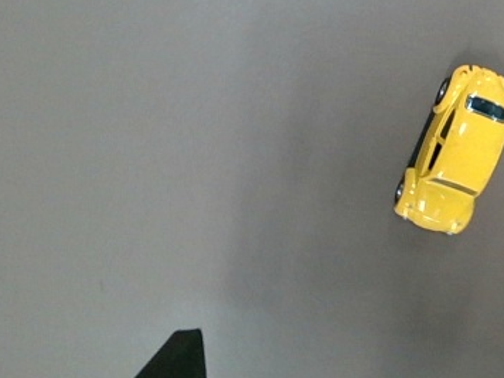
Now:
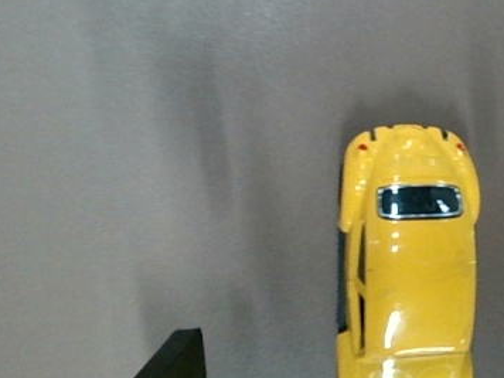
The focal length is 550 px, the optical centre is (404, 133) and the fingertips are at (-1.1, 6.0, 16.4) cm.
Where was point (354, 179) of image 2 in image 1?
[455, 85]
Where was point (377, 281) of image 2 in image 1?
[451, 137]
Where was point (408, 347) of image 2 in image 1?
[452, 178]
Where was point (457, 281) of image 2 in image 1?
[490, 154]
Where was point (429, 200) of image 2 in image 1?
[490, 109]
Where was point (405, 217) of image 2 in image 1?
[475, 112]
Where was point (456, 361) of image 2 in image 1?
[468, 200]
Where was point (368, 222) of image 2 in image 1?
[458, 108]
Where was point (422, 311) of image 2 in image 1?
[466, 162]
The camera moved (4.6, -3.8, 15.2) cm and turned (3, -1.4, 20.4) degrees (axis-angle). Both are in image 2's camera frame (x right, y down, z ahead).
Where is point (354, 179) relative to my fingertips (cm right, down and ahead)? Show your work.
In image 1: (455, 85)
Lens distortion: small
With the camera's turn undone = (455, 85) rotated by (-3, 1.4, -20.4) degrees = (453, 96)
Shift in x = 453 - 354 = 99 px
Pixels from centre = 453 - 404 = 49 px
Depth = (focal length · move right - pixels from centre · move ahead) / shift = (550 · 4.6 - 49 · 15.2) / 99 = (2530 - 744.8) / 99 = 1785.2 / 99 = 18.0 cm
Right of the camera = (x - centre x) · depth / focal length = (354 - 404) · 18.0 / 550 = -1.6 cm
Down from the camera = (y - centre y) · depth / focal length = (179 - 133) · 18.0 / 550 = 1.5 cm
From the fingertips = (right, down, depth) - fingertips = (-1.6, 1.5, 18.0) - (-1.1, 6.0, 16.4) = (-0.5, -4.5, 1.6) cm
Between the fingers? no
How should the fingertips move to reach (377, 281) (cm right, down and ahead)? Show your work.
In image 1: (451, 137)
Lens distortion: small
With the camera's turn undone = (451, 137) rotated by (-3, 1.4, -20.4) degrees = (468, 146)
Shift in y = 146 - 281 = -135 px
Pixels from centre = 146 - 133 = 13 px
Depth = (focal length · move down - pixels from centre · move ahead) / shift = (550 · (-3.8) - 13 · 15.2) / (-135) = (-2090 - 197.6) / (-135) = -2287.6 / (-135) = 16.9 cm
Right of the camera = (x - centre x) · depth / focal length = (377 - 404) · 16.9 / 550 = -0.8 cm
Down from the camera = (y - centre y) · depth / focal length = (281 - 133) · 16.9 / 550 = 4.5 cm
From the fingertips = (right, down, depth) - fingertips = (-0.8, 4.5, 16.9) - (-1.1, 6.0, 16.4) = (0.3, -1.5, 0.5) cm
Between the fingers? maybe
